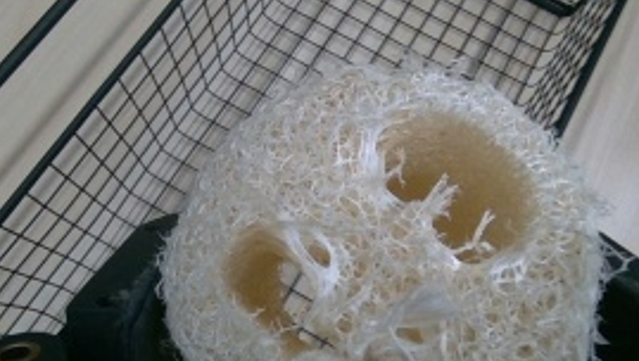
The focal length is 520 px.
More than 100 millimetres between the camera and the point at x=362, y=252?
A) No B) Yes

A

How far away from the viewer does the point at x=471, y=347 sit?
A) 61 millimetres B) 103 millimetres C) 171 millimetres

A

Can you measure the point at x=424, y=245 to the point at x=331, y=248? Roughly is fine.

12 millimetres

